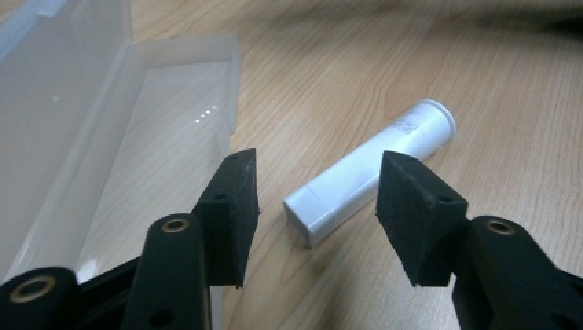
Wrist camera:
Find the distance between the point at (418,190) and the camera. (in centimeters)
7.6

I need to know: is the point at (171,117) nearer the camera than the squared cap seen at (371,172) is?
no

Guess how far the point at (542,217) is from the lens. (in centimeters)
13.6

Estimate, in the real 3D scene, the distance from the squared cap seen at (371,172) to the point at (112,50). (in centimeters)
16.1

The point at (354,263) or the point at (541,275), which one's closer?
point at (541,275)

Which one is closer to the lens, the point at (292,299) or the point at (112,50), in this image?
point at (292,299)

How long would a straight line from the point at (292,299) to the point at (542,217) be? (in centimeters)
12.0

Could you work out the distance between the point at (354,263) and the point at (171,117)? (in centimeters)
13.8

